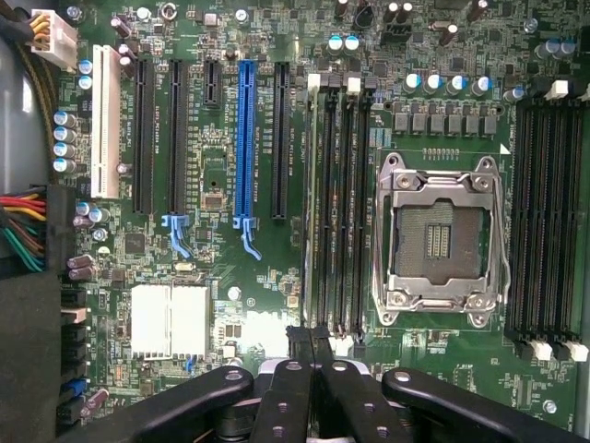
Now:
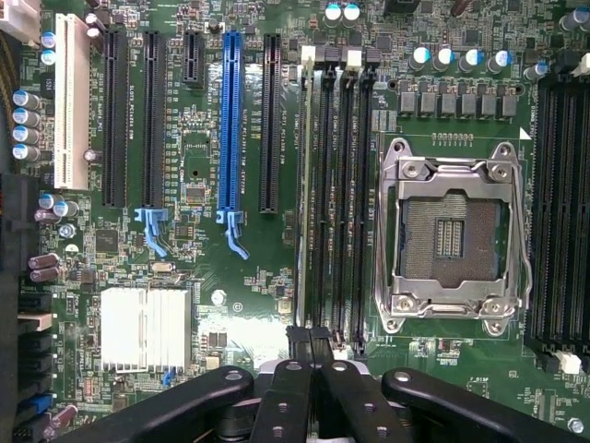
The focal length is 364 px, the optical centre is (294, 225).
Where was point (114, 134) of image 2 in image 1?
[143, 149]
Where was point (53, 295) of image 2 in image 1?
[87, 292]
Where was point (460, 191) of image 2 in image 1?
[447, 200]
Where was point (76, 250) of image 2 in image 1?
[107, 252]
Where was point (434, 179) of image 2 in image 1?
[424, 189]
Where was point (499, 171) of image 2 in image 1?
[481, 182]
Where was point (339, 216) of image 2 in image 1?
[341, 222]
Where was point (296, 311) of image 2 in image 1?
[303, 305]
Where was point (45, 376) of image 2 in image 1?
[81, 363]
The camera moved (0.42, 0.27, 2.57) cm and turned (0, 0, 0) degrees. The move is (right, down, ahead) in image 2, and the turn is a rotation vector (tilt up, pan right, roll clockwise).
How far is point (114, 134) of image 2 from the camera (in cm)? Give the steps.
Match in image 1: (143, 149)
Lens distortion: small
Without the rotation = (143, 149) rotated by (0, 0, 0) degrees = (143, 149)
Parallax in x = 143 - 114 = 29 px
Pixels from centre = 143 - 294 = -151 px
Depth = (focal length × move right - pixels from centre × move ahead) / parallax = (364 × 0.42 - (-151) × 2.57) / 29 = (152.88 - (-388.07)) / 29 = 540.95 / 29 = 18.7 cm
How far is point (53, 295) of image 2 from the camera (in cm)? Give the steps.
Match in image 1: (87, 292)
Lens distortion: small
Without the rotation = (87, 292) rotated by (0, 0, 0) degrees = (87, 292)
Parallax in x = 87 - 53 = 34 px
Pixels from centre = 87 - 294 = -207 px
Depth = (focal length × move right - pixels from centre × move ahead) / parallax = (364 × 0.42 - (-207) × 2.57) / 34 = (152.88 - (-531.99)) / 34 = 684.87 / 34 = 20.1 cm
